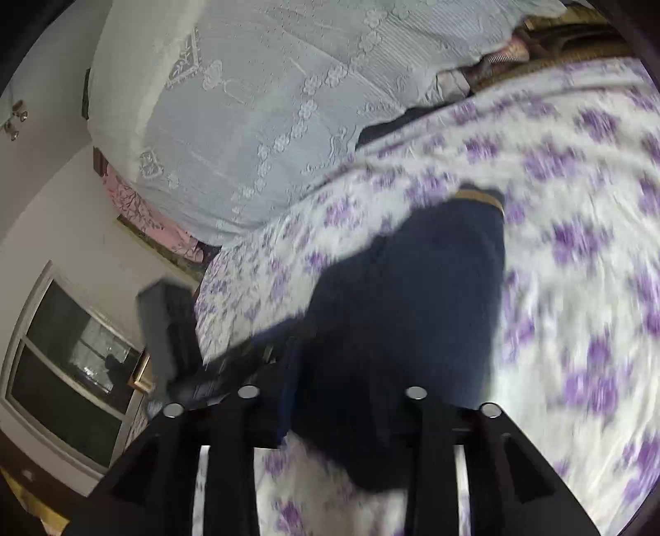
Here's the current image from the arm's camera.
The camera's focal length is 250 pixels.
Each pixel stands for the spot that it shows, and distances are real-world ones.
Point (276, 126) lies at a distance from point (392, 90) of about 294 mm.
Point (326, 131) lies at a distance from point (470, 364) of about 569 mm.
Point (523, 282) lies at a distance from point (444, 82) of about 426 mm.
